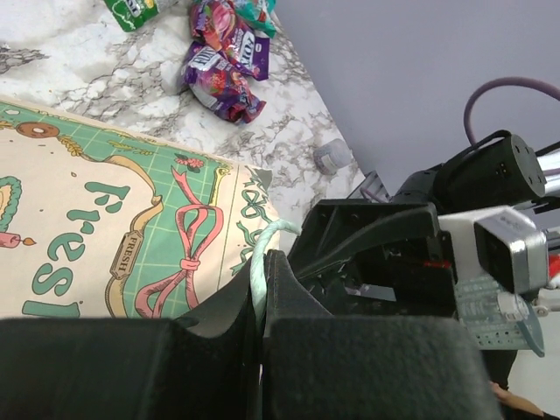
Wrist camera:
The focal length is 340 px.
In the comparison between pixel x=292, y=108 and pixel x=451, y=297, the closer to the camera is pixel x=451, y=297.
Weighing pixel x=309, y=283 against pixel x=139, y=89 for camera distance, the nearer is pixel x=309, y=283.
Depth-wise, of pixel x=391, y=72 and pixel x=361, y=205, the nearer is pixel x=361, y=205.
